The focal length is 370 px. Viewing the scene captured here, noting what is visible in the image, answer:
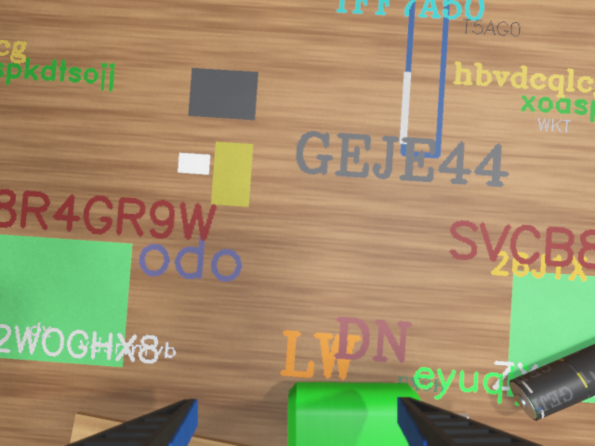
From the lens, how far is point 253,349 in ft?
0.463

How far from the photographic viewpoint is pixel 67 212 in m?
0.143

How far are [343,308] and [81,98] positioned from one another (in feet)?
0.431

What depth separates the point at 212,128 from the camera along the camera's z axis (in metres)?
0.143

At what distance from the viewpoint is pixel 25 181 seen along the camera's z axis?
0.144 metres

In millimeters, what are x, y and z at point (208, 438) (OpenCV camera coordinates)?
(-34, 82, 140)

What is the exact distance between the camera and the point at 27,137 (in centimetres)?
14.4

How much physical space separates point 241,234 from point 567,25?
151 millimetres

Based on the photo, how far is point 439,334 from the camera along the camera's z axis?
14.0cm

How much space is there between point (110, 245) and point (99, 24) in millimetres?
88

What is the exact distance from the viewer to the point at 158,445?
0.257ft

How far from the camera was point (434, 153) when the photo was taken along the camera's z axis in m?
0.142

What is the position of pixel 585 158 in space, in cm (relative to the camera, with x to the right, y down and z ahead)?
(11.1, -2.5, 14.1)

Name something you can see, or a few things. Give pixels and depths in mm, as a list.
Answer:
- battery [556, 384]: 127 mm

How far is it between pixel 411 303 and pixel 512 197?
0.185ft
